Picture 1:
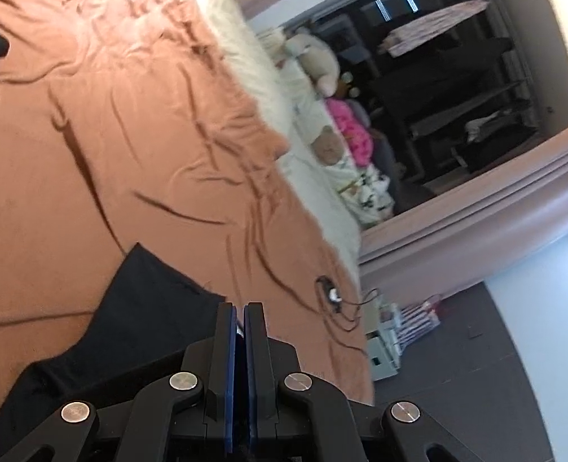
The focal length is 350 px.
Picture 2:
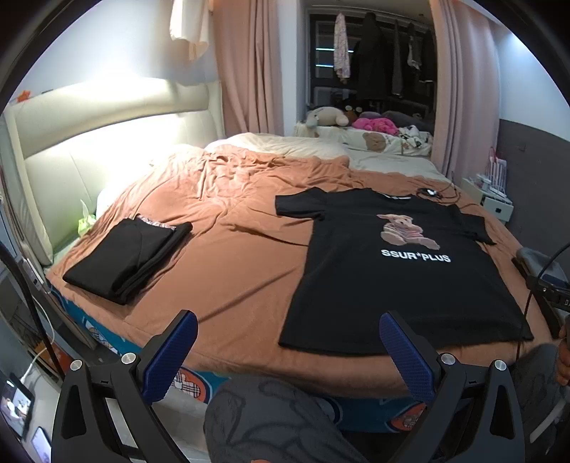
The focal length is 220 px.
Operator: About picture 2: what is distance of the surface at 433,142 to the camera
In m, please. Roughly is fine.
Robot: around 1.4m
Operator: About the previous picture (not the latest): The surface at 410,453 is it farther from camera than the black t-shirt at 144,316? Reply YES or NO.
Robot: NO
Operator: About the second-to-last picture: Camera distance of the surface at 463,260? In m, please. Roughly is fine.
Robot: around 1.9m
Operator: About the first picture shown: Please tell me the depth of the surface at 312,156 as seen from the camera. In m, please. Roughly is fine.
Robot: around 1.7m
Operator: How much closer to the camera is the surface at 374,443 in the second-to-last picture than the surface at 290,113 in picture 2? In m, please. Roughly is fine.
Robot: 1.5m
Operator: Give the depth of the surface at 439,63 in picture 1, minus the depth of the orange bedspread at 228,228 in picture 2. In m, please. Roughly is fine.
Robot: 1.1m
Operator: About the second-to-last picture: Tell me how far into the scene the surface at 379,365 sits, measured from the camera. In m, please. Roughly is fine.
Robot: around 1.9m
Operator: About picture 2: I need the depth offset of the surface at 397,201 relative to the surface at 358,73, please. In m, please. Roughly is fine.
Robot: around -0.8m
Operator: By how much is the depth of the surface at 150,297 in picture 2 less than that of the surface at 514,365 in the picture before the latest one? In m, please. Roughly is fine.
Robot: 1.2m
